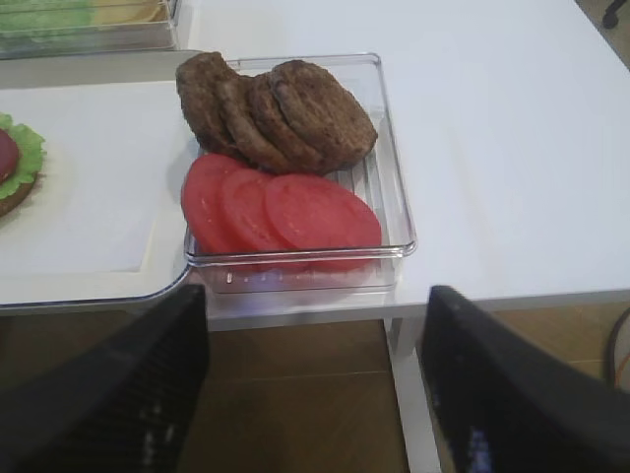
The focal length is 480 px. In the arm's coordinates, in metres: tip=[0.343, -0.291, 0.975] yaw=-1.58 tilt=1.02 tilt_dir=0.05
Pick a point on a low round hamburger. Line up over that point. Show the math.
Low round hamburger: pixel (12, 168)
Where the gripper would land: (344, 454)
Error right in the image ≈ -0.227 m
Error up in the image ≈ 0.184 m
Image right, in the arm's axes = (cos(yaw), sin(yaw)) = (cos(-1.58), sin(-1.58)) = (-0.009, -1.000)
Image up, in the arm's axes = (-sin(yaw), cos(yaw)) = (1.000, -0.009)
Move = error right · image right + error up · image up = -0.227 · (-0.009, -1.000) + 0.184 · (1.000, -0.009) = (0.186, 0.225) m
Goal = tip + move = (0.343, -0.291) + (0.186, 0.225) = (0.529, -0.066) m
Distance to move = √(0.186² + 0.225²) = 0.292 m
Already lined up (within 0.02 m)? 0.292 ≥ 0.02, so no
